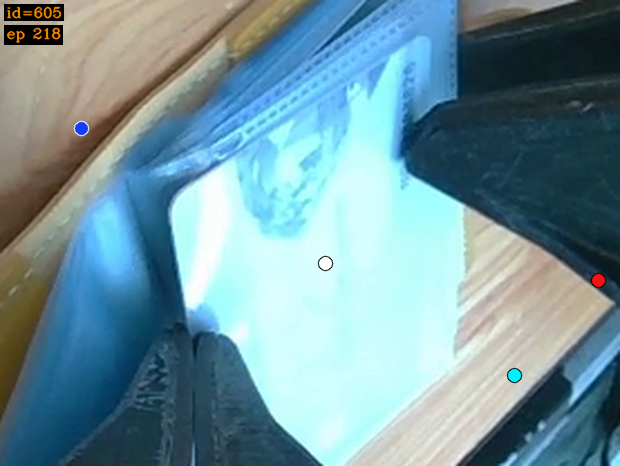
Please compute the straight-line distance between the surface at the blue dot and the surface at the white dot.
5.4 cm
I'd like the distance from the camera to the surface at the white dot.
16.4 cm
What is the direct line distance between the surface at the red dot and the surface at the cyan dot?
16.5 cm
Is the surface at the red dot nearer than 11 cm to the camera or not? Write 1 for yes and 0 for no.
0
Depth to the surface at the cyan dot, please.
32.2 cm
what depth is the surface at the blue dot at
12.4 cm
